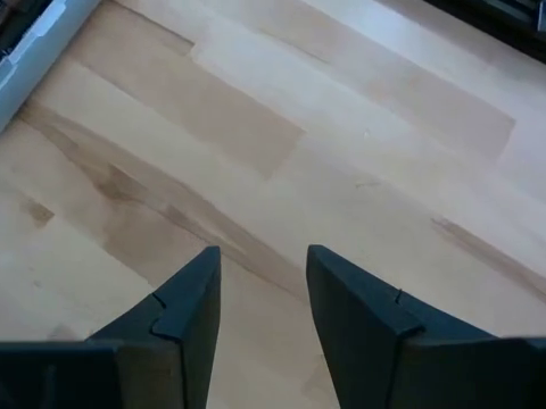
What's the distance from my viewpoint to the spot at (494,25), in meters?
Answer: Along the camera's viewing axis, the spot at (494,25) is 0.275 m out.
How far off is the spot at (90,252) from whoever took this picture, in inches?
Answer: Along the camera's viewing axis, the spot at (90,252) is 8.0 in out.
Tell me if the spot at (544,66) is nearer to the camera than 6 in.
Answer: No.
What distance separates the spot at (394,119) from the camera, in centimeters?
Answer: From where the picture was taken, the spot at (394,119) is about 25.1 cm away.
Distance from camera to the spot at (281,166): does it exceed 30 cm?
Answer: No.
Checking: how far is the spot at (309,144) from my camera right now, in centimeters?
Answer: The spot at (309,144) is at a depth of 23.9 cm.
